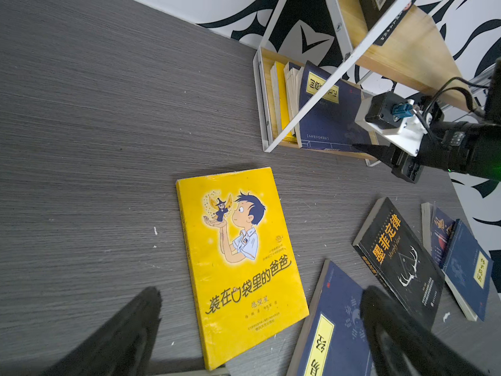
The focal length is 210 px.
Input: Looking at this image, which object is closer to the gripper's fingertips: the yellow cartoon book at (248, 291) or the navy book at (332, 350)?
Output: the yellow cartoon book
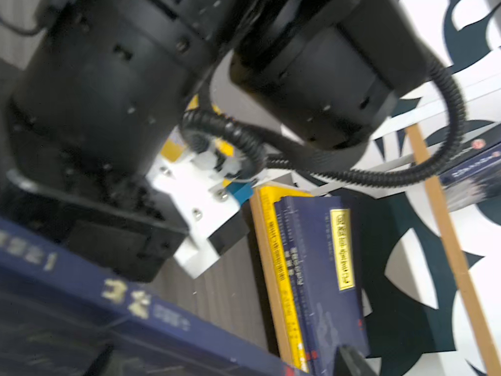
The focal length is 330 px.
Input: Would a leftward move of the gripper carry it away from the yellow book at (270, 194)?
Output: yes
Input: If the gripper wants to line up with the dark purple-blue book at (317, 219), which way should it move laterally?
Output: right
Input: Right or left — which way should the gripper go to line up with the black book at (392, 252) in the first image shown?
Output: right
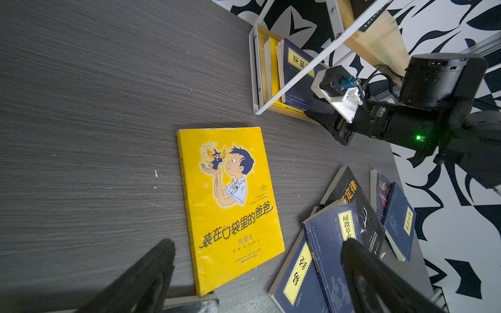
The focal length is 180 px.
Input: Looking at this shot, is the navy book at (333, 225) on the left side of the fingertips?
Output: no
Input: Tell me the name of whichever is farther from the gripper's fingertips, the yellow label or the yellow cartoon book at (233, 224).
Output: the yellow label
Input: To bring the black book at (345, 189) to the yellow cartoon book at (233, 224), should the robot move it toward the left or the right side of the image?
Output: left
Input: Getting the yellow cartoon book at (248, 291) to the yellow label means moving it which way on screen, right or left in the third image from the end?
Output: right
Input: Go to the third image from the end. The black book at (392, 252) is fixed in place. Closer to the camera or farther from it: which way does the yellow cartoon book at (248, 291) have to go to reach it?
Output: farther
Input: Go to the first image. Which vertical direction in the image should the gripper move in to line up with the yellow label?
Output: down
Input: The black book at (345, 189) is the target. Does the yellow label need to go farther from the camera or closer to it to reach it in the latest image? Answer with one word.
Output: farther
